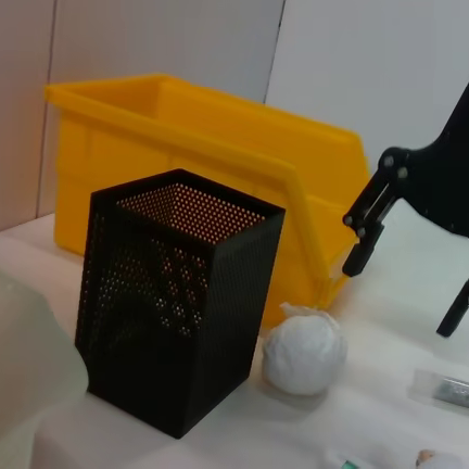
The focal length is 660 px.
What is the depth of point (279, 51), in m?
0.860
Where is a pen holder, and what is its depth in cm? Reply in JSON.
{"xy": [172, 295], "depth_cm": 31.3}
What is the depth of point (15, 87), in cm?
46.3
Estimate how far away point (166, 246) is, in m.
0.306
